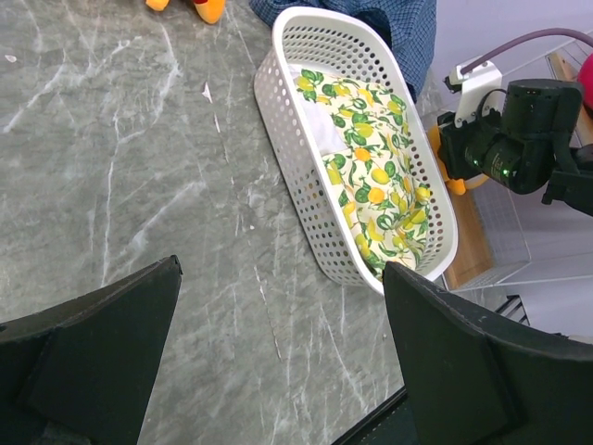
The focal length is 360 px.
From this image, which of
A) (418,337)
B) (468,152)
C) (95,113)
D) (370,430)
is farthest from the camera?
(468,152)

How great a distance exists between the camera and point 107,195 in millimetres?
316

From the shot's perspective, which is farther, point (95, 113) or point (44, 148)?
point (95, 113)

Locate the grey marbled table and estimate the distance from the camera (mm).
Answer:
[111,139], 330 mm

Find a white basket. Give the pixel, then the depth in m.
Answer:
(269, 83), 0.409 m

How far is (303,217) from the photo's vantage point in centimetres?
43.3

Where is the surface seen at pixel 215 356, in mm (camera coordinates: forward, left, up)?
(342, 75, -124)

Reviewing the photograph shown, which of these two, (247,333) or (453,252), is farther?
(453,252)

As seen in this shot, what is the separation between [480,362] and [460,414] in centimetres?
1.7

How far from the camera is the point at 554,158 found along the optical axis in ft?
1.292

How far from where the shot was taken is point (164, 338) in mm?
134

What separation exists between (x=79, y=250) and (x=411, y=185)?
0.394 meters

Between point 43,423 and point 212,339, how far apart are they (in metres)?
0.281

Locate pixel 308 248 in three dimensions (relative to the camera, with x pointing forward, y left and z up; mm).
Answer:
(447, -16, -29)

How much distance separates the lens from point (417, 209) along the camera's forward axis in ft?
1.735

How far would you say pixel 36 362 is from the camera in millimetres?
68

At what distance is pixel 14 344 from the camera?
0.063 meters

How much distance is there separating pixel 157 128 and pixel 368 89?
28.4 centimetres

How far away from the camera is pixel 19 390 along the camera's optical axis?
64 millimetres
